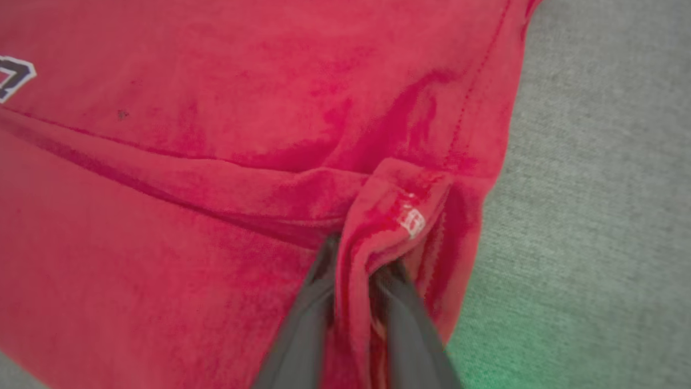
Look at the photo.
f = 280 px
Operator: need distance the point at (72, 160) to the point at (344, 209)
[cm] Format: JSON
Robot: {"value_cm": 11.7}
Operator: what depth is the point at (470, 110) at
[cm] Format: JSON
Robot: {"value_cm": 9.5}
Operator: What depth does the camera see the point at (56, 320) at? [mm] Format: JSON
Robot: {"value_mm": 100}
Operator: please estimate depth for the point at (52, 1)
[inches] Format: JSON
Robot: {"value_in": 5.3}
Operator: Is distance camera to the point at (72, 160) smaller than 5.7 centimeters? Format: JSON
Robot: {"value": false}
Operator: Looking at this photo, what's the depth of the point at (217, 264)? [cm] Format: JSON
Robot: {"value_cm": 9.7}
